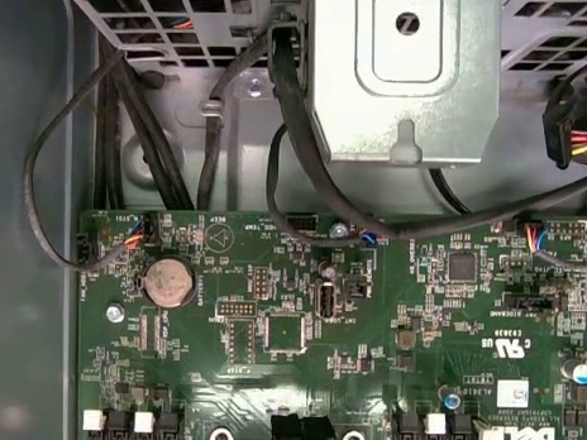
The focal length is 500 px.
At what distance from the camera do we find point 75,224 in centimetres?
20.7

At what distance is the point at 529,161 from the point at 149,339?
0.18 m

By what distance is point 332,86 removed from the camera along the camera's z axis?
0.13 metres

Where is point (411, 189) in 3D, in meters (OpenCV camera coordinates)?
(0.052, -0.014, 0.225)

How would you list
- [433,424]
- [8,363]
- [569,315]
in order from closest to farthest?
[8,363] → [433,424] → [569,315]

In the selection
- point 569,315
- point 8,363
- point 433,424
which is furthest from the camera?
point 569,315

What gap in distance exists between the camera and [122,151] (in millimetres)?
227

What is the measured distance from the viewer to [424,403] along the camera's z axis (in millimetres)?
210

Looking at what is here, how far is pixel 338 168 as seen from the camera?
22.6 centimetres

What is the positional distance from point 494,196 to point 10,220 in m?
0.19

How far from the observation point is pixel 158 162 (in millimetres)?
220

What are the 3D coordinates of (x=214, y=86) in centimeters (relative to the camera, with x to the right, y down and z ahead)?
(-3.6, -6.1, 22.9)

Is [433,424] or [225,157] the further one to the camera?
[225,157]

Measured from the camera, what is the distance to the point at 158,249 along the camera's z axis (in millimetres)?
209

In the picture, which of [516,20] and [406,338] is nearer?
[516,20]

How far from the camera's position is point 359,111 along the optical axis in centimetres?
13.1

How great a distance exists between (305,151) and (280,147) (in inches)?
3.42

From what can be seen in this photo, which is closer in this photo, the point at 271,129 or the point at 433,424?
the point at 433,424

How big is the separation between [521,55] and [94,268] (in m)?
0.19

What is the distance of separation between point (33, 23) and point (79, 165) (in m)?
0.06

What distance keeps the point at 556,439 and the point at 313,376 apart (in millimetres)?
106

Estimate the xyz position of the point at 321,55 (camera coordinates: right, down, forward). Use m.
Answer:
(0.007, -0.042, 0.131)

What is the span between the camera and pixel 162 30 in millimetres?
181
